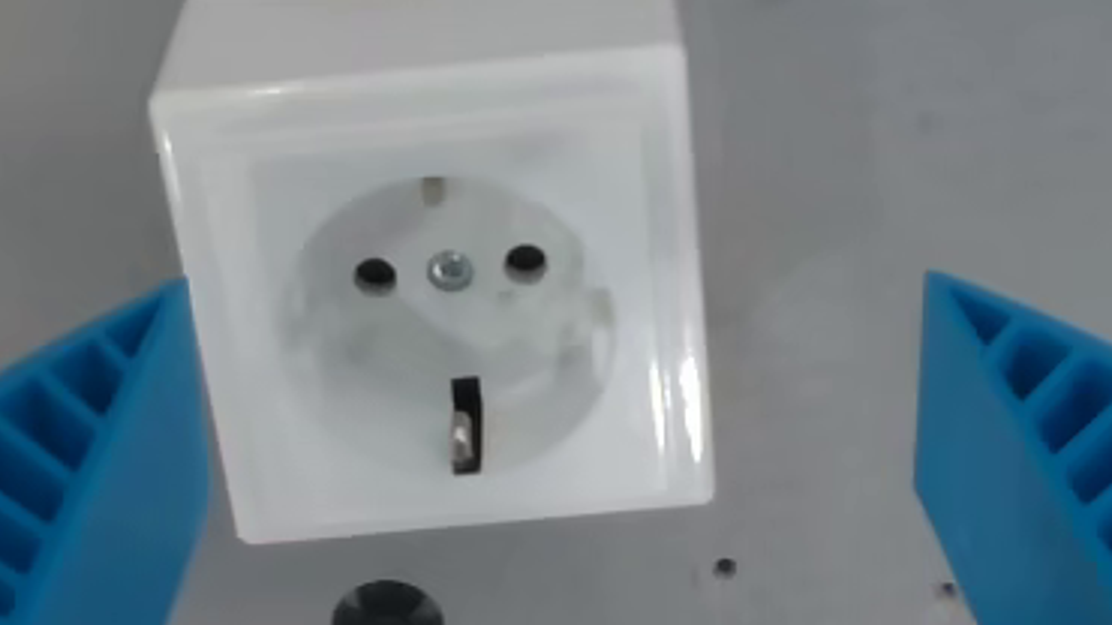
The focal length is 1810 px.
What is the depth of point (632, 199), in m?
0.208
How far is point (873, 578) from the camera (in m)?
0.292
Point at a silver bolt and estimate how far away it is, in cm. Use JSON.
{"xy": [446, 268], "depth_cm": 23.0}
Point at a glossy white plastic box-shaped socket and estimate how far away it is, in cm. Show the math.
Location: (428, 154)
Opposite edges: (183, 266), (695, 218)
Span in the image = sqrt((695 - 183)**2 + (266 - 218)**2) = 514 px
Actual span ~ 6.0 cm
Distance = focal length * actual span / span in the image = 1810 * 6.0 / 514 = 21.1 cm
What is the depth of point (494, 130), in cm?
20.5
